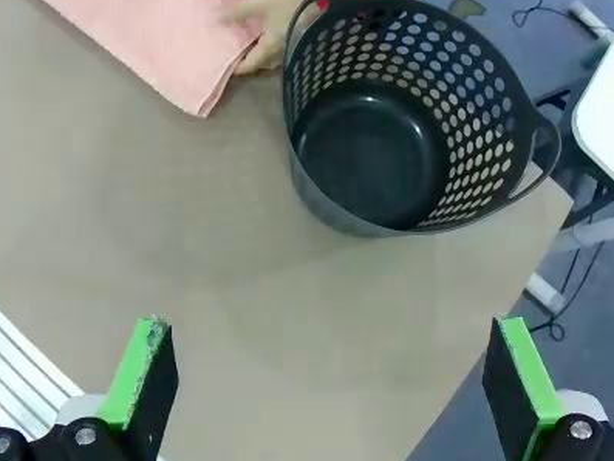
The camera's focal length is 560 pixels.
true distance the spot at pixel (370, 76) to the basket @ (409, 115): 7.8 cm
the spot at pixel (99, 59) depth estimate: 68.1 cm
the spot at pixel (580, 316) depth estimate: 169.0 cm
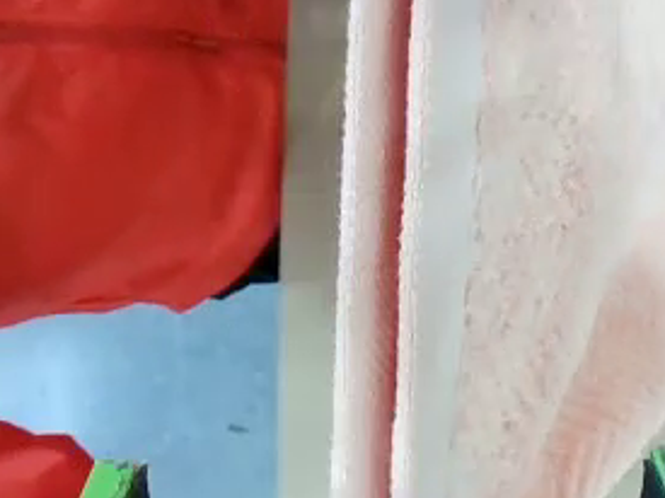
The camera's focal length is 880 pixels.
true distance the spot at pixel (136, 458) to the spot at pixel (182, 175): 159.7 cm
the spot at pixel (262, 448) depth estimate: 185.4 cm
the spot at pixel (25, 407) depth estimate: 225.1 cm
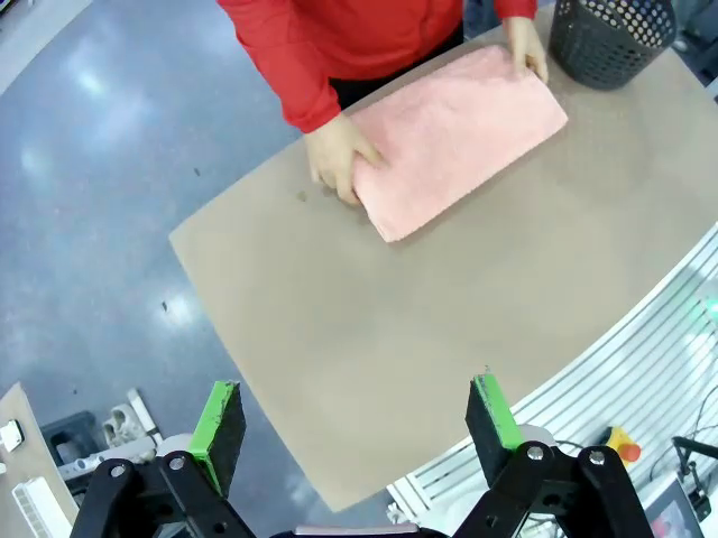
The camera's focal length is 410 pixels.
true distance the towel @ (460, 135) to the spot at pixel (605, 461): 64.0 cm
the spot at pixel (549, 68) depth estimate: 68.8 cm
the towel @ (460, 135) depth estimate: 65.2 cm
